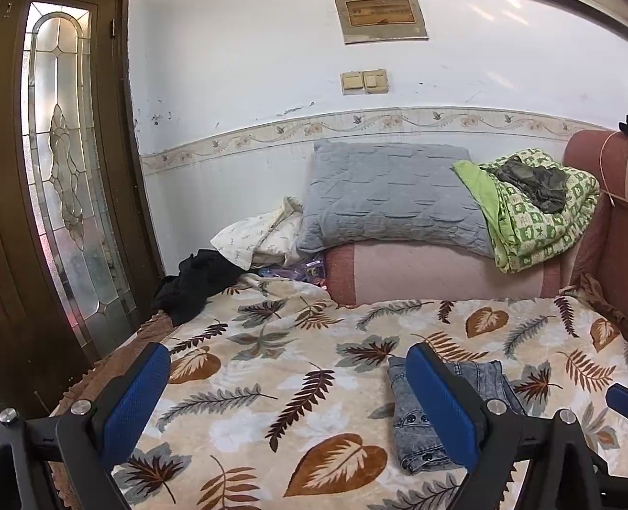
Seen from the camera, the point at (77,92) lies at a depth of 77.1 cm.
Relative to the camera, the point at (146,74) sits at a depth of 109.3 cm.
Looking through the camera, the point at (85,278) is about 89.5 cm away.
Between the point at (168,286) and the point at (325,476), the one lying at greater depth is the point at (168,286).
Between the point at (81,349) and the point at (205,120), the one more in the foreground is the point at (81,349).
The distance of the point at (85,278) from the point at (168,286) is about 40.4 cm.
The actual distance between the point at (205,120) and the point at (77,92) is close to 61.5 cm.
